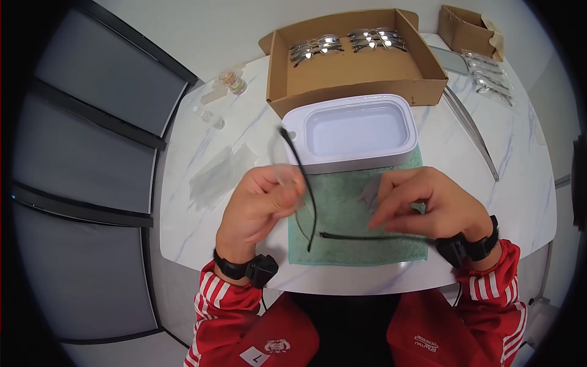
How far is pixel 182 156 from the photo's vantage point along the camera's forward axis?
49.8cm

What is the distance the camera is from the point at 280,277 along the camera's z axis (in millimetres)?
324

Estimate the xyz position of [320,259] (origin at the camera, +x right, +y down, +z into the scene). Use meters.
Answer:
(0.036, 0.131, 0.306)

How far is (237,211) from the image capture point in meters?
0.21

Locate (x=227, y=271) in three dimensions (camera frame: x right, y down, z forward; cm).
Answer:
(-11.4, 13.9, 25.7)

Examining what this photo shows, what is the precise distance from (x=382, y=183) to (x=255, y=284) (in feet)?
0.81

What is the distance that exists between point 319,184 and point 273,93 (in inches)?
8.92

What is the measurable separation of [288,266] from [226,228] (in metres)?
0.16

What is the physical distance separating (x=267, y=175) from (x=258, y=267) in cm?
14.1

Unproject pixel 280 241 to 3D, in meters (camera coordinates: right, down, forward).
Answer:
(-0.036, 0.108, 0.342)

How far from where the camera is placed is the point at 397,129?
0.27 metres

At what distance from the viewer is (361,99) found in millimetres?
268

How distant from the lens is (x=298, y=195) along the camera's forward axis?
0.19 meters

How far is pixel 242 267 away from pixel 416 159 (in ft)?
1.11

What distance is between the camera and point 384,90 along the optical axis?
0.26m

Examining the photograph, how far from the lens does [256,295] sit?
0.939ft

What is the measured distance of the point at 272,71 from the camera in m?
0.39
